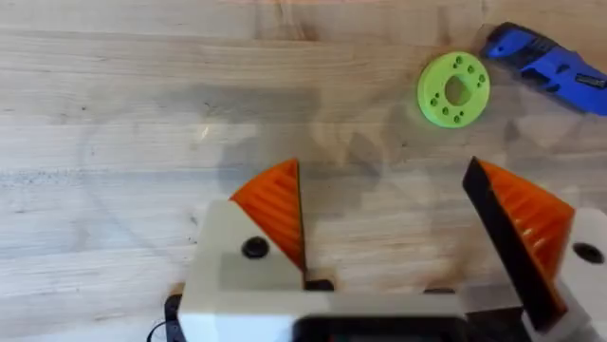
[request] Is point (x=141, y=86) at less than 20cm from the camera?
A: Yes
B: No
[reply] B
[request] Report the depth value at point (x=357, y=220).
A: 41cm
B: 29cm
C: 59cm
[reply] A
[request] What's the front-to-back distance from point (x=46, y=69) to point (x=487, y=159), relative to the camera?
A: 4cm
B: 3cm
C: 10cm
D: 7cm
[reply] C
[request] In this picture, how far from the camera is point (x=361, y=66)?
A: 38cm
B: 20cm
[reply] A
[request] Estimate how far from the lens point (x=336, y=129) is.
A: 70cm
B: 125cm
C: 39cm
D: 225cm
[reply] C
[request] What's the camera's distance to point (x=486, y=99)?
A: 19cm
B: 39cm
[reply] B
